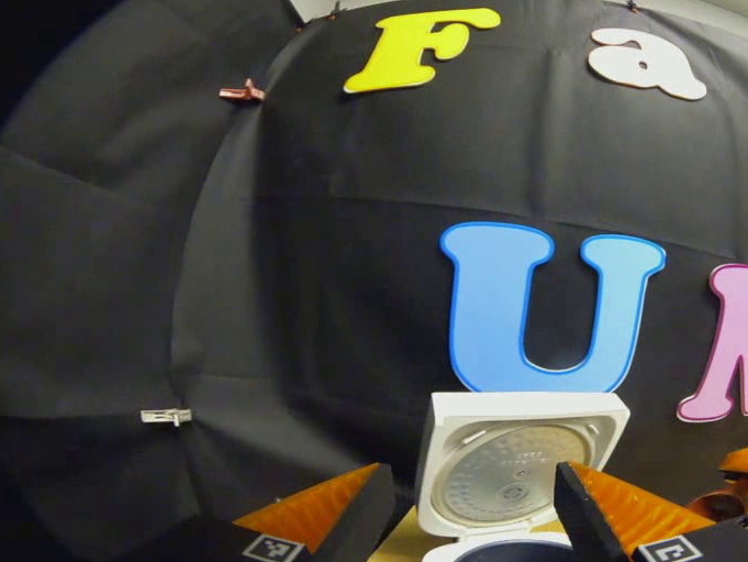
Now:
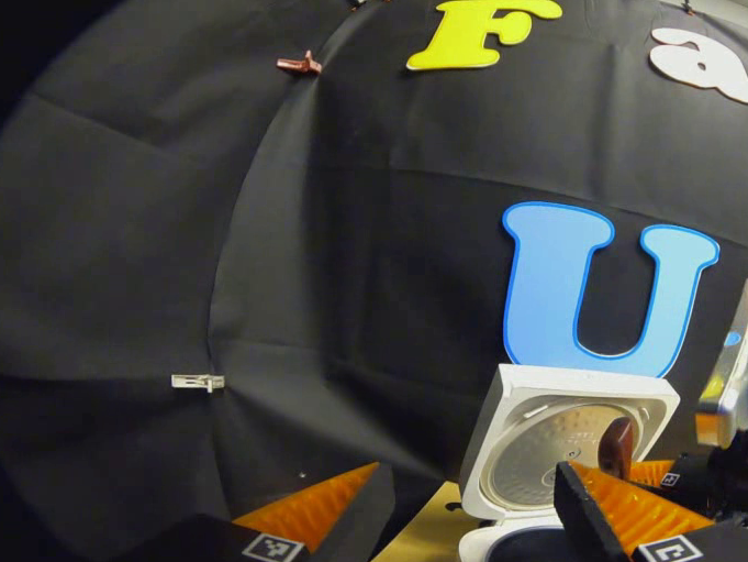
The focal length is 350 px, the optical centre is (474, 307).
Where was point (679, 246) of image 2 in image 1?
[622, 255]
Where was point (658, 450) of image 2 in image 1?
[614, 464]
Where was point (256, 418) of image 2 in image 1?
[226, 448]
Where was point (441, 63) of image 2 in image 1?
[377, 83]
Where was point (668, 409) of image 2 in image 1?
[618, 424]
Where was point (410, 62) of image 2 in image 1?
[347, 84]
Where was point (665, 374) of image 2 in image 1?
[616, 387]
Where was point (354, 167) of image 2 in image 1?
[296, 196]
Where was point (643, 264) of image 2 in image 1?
[585, 276]
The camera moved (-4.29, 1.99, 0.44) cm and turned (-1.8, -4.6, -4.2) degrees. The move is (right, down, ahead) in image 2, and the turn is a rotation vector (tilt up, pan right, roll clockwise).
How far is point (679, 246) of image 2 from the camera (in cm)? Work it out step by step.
Match in image 1: (622, 255)
Lens distortion: too large to triangulate
Estimated depth ~ 44.9 cm
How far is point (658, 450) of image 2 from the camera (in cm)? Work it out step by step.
Match in image 1: (614, 464)
Lens distortion: too large to triangulate
Estimated depth ~ 50.0 cm
